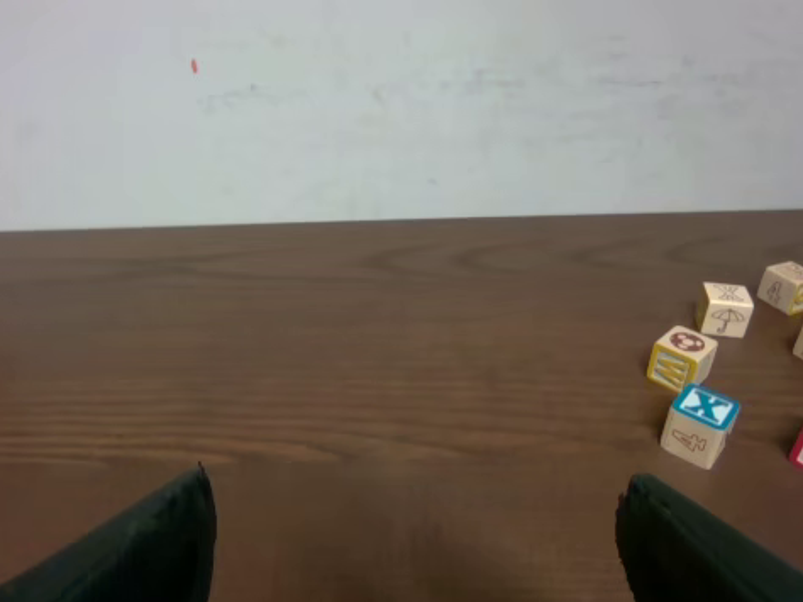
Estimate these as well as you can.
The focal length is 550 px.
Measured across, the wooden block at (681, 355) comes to 4 cm.
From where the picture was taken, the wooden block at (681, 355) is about 34 cm away.
